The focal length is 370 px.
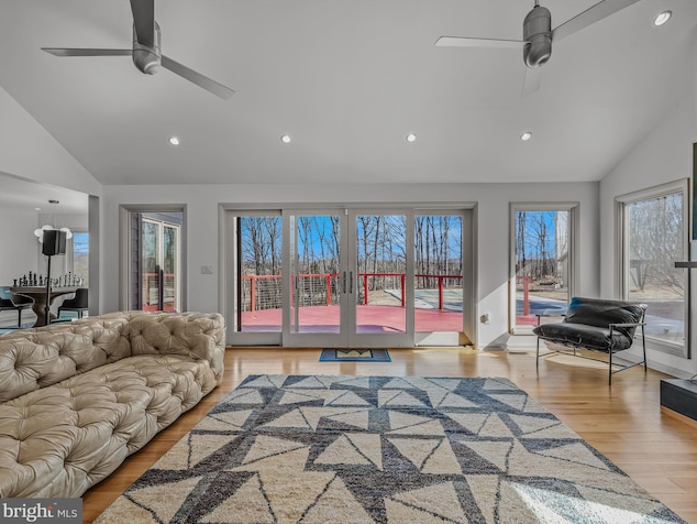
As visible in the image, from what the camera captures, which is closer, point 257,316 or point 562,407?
point 562,407

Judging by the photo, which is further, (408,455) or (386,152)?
(386,152)

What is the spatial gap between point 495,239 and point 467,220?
0.48 metres

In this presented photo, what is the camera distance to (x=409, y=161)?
4687 mm

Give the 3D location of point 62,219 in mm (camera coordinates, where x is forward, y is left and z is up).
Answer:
(8570, 6564, 972)

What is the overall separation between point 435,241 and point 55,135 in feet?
16.1

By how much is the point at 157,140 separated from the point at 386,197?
290 cm

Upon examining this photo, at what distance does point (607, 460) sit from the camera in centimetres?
223

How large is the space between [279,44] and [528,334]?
454 cm

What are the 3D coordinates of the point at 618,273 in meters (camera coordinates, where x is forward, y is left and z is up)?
(4.68, -3.38, -0.14)

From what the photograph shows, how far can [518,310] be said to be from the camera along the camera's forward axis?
17.0 feet

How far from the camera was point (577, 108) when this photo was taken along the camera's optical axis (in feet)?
12.8

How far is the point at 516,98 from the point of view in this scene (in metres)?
3.78

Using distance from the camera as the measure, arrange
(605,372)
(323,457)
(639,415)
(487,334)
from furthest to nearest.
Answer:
(487,334), (605,372), (639,415), (323,457)

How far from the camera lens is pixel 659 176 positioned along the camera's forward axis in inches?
159

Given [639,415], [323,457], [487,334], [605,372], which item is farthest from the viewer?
[487,334]

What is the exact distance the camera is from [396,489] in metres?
1.94

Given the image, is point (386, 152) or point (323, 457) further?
point (386, 152)

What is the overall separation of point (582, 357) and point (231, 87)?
5010mm

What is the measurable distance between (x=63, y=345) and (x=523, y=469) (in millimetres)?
3145

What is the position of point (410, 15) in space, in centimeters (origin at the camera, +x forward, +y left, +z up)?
(301, -50, 198)

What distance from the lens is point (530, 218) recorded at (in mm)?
5160

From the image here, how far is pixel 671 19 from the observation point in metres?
3.07
